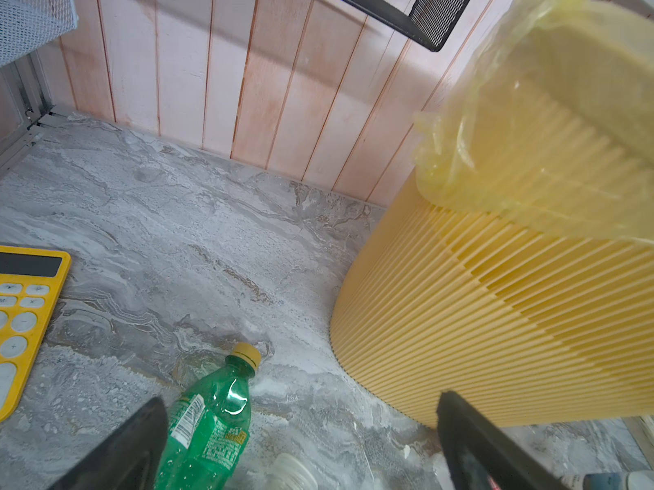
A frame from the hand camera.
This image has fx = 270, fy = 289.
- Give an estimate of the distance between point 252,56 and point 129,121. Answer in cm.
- 22.9 centimeters
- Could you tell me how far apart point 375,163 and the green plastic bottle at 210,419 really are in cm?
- 45.1 centimeters
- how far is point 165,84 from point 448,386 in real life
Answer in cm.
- 50.8 centimeters
